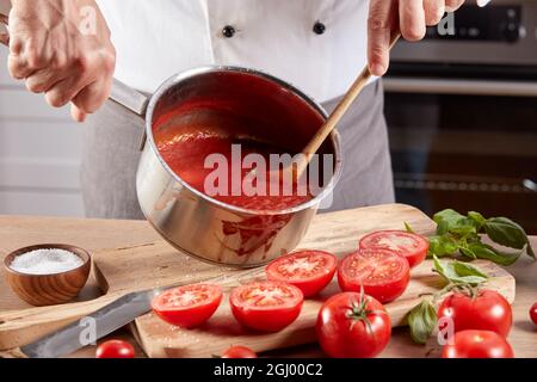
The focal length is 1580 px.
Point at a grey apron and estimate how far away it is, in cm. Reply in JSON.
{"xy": [124, 158], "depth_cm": 171.6}
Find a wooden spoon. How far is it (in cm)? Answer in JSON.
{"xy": [335, 116], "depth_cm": 139.8}
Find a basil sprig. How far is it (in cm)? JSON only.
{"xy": [470, 236], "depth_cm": 158.3}
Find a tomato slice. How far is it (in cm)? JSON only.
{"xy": [304, 270], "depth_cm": 146.2}
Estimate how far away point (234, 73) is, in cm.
144.2
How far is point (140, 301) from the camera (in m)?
1.419
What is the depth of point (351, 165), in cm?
175.1
